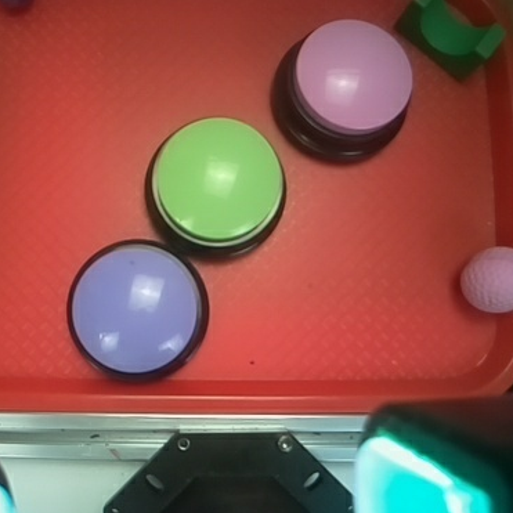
The width of the green button near [216, 187] is 8.0 centimeters.
The real width of the pink button near [351, 78] is roughly 7.1 centimeters.
